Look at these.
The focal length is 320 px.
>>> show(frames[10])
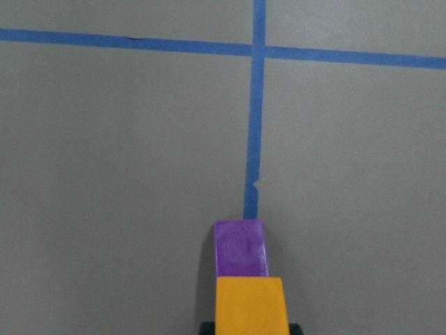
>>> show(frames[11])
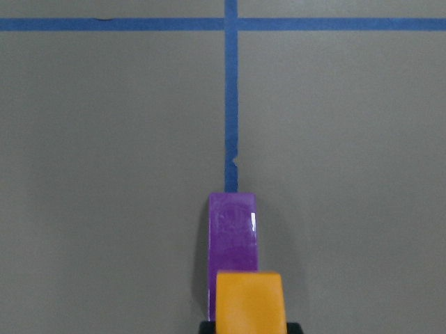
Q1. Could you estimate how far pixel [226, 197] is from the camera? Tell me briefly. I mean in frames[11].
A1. Roughly 21 cm from the viewpoint.

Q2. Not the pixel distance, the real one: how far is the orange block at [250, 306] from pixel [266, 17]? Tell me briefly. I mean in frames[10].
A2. 21 cm or so.

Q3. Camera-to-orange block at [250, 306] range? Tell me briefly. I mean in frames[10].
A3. Approximately 15 cm.

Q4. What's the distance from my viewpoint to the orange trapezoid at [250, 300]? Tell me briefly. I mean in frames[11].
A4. Estimated at 15 cm.

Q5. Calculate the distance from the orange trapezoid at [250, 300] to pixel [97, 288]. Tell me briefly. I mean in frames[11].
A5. Straight line: 13 cm.

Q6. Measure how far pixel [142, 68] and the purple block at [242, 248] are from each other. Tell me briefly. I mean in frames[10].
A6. That's roughly 15 cm.

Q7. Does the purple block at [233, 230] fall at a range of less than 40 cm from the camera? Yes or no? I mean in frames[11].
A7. Yes.

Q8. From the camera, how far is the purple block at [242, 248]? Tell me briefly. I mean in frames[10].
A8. That's 19 cm.

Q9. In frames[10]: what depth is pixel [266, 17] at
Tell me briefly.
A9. 25 cm, roughly.

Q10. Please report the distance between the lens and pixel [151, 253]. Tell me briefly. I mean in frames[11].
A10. Pixel [151, 253] sits about 23 cm away.

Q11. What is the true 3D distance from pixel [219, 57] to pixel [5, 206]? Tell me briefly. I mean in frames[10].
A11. I'd say 18 cm.

